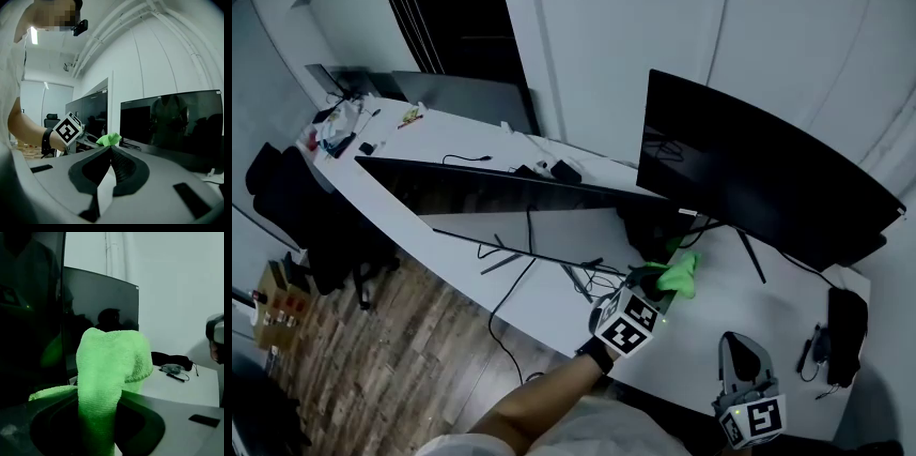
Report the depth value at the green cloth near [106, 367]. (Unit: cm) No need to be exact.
8 cm
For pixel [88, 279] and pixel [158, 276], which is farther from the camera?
pixel [158, 276]
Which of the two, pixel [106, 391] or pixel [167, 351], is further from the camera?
pixel [167, 351]
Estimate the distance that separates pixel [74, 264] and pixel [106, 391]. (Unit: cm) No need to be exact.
64 cm
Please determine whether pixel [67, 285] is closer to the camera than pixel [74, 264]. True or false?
true
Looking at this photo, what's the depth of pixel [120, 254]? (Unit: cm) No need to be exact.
68 cm
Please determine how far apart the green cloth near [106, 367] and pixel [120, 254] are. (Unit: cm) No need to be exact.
96 cm
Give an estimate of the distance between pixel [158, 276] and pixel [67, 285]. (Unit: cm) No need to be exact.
75 cm
